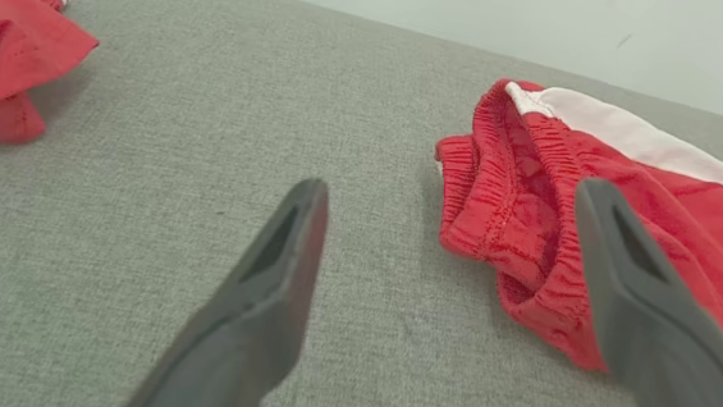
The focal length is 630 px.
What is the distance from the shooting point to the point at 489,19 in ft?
1.92

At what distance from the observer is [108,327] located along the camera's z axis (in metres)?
0.21

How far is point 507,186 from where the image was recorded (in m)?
0.23

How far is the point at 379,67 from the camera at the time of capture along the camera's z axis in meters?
0.37

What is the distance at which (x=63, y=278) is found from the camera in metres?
0.22

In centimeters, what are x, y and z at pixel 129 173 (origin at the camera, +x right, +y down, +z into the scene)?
(-8.8, -1.2, 25.4)

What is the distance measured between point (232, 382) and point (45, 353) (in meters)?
0.15

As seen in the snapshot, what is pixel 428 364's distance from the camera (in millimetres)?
219

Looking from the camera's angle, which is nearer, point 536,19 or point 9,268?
point 9,268

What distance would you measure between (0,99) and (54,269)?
0.203 ft

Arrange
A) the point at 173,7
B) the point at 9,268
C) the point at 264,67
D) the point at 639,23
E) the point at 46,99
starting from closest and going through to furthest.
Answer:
1. the point at 9,268
2. the point at 46,99
3. the point at 264,67
4. the point at 173,7
5. the point at 639,23

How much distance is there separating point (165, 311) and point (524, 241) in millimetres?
120

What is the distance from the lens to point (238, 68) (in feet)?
1.08

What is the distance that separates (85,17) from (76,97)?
8.0cm

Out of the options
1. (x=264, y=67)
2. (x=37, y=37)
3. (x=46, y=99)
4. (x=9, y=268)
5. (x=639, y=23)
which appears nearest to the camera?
(x=9, y=268)

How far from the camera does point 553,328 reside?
0.22 m

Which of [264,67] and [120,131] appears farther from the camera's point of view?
[264,67]

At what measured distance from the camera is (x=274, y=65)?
342 mm

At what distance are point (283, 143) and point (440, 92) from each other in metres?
0.12

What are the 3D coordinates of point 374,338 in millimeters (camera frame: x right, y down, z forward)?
(5, 46, 222)

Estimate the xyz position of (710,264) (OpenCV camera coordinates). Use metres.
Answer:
(0.140, 0.025, 0.241)

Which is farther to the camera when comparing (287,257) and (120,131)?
(120,131)

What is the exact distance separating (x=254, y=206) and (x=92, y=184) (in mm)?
58
